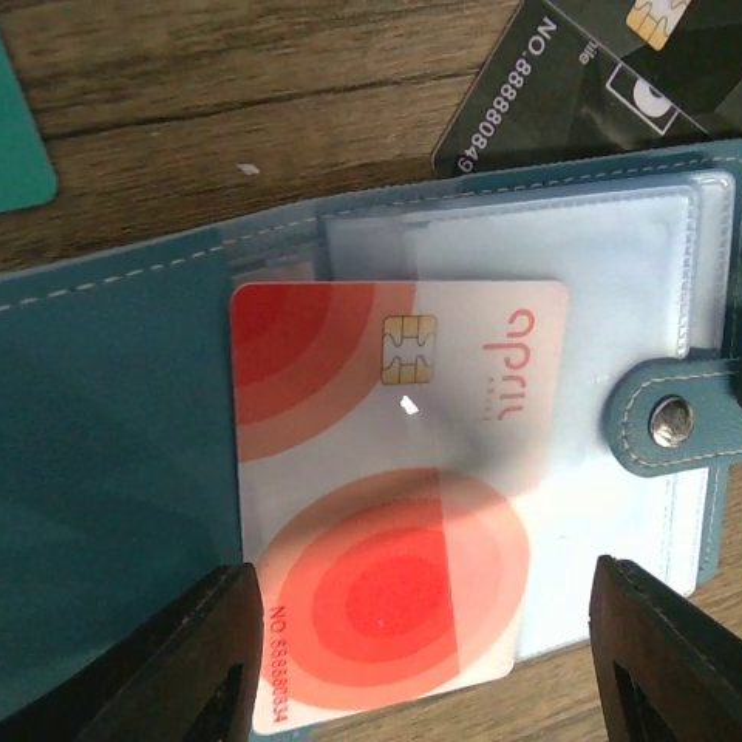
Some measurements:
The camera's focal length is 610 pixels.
in the photo, which way should the gripper shift sideways to get in line with the black VIP card near x=552, y=99?

right

Gripper should close in on the black VIP card near x=552, y=99. Down or up in the image?

up

Will the fingertips stop short of the black VIP card near x=552, y=99 if the gripper is pushed forward 100 mm? Answer yes or no.

no

